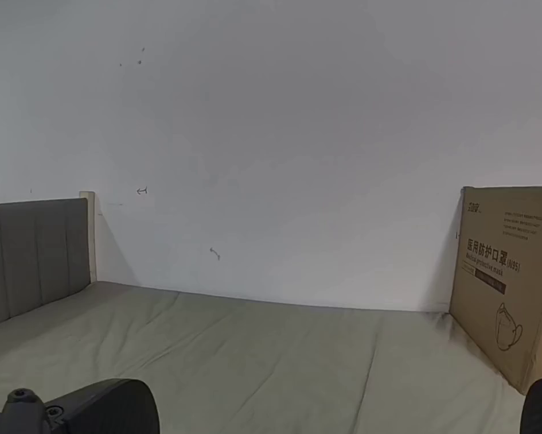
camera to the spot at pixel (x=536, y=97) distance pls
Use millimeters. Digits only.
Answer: 952
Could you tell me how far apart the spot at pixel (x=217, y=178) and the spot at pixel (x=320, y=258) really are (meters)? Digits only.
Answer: 0.491
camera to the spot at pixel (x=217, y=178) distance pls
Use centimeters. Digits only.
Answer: 123.3
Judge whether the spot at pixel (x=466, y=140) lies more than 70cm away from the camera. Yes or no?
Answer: yes
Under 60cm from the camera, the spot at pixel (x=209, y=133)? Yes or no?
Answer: no
